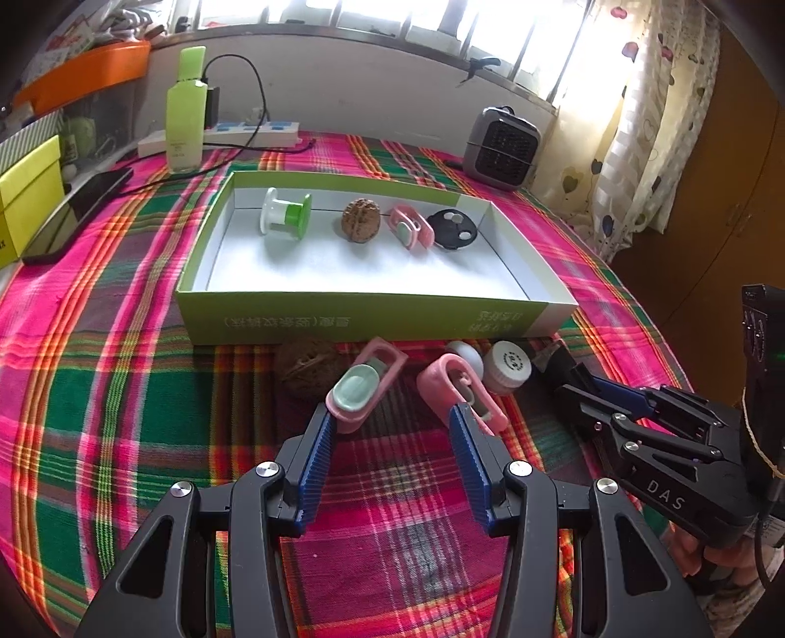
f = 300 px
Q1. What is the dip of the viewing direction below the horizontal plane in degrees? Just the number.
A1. 44

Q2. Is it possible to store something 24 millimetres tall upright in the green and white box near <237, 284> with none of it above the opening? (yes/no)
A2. yes

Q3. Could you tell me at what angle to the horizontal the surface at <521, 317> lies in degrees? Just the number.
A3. 89

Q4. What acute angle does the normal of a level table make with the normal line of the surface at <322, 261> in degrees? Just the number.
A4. 2

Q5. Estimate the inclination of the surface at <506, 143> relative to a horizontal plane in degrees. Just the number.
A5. 83

